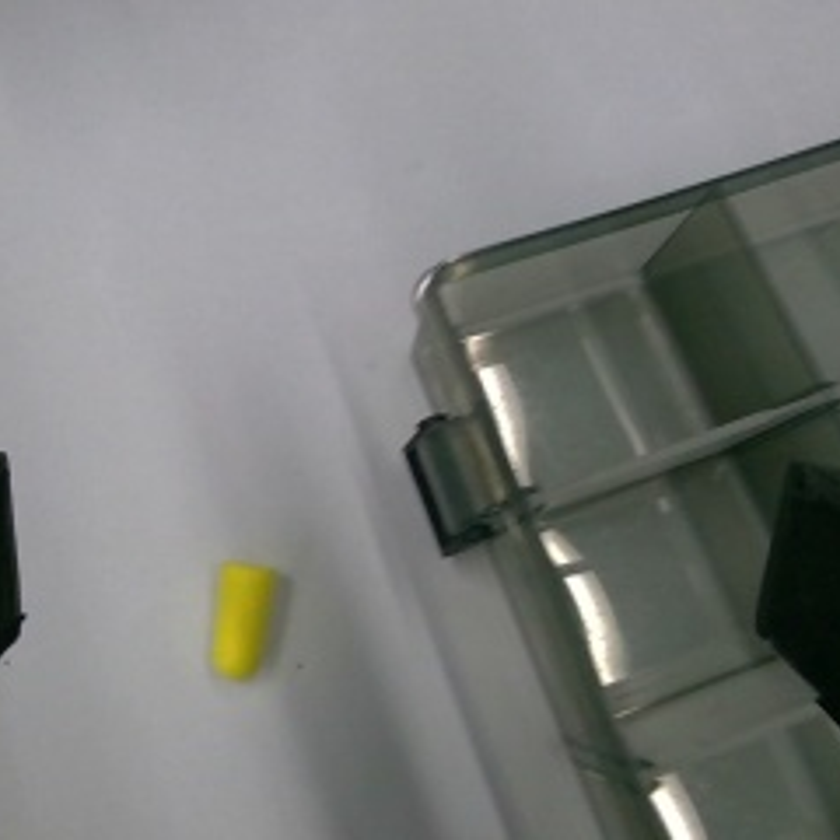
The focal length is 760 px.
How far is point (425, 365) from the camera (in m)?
0.186
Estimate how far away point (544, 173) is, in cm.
20.4
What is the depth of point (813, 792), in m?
0.161
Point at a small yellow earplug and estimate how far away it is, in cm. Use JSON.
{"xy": [246, 582], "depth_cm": 16.2}
